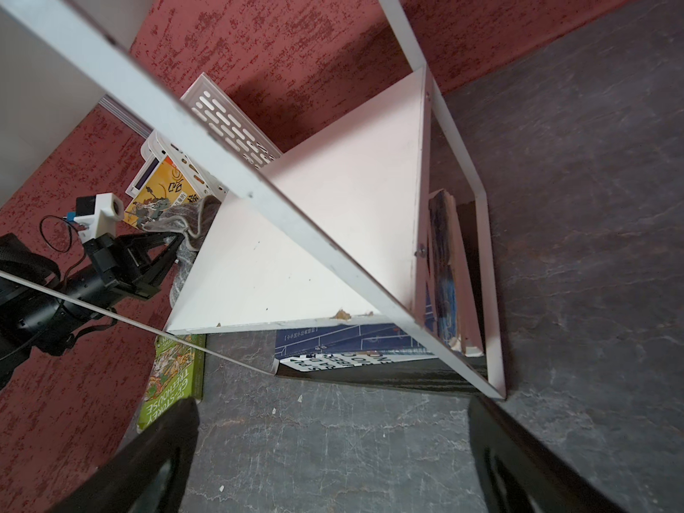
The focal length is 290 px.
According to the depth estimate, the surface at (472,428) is 3.8 in from the camera.
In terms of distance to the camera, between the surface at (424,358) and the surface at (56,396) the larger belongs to the surface at (56,396).
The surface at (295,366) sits 14.1 in from the camera.
